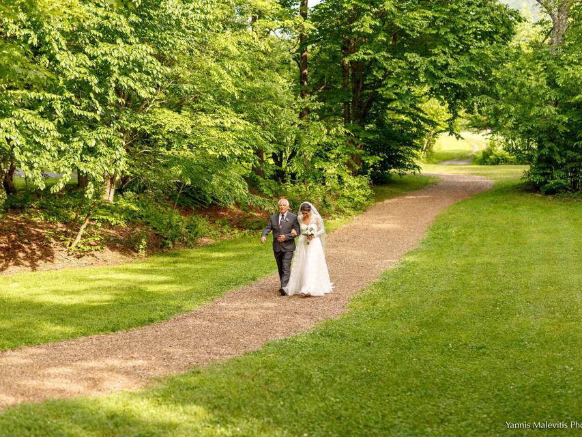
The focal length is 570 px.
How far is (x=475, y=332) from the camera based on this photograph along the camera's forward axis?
9124 mm

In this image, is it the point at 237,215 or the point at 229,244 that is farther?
the point at 237,215

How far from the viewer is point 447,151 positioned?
223 feet

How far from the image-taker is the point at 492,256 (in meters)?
15.5

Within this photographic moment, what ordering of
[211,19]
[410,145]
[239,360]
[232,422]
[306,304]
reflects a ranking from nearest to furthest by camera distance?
[232,422] < [239,360] < [306,304] < [211,19] < [410,145]

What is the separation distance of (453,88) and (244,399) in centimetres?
2130

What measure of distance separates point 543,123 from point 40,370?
21272 mm

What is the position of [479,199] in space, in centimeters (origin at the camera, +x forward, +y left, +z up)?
(2620, -875, 87)

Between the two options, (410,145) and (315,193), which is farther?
(410,145)

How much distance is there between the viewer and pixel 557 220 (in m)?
20.1

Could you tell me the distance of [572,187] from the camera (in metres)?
24.3

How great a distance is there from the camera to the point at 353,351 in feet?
27.1

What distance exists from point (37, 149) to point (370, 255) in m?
9.30

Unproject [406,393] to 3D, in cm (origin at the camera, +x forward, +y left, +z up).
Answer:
(669, -137, -207)

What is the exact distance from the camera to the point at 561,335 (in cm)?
885

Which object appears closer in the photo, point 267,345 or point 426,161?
point 267,345

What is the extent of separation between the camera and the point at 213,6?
15795 millimetres

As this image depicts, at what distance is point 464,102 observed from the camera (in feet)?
85.0

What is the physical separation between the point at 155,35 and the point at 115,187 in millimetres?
5988

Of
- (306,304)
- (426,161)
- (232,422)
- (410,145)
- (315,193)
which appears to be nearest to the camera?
(232,422)

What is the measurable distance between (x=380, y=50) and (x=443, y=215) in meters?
7.85

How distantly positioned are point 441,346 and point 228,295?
526 centimetres

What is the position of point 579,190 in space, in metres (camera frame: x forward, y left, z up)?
(24.18, -12.40, 1.19)
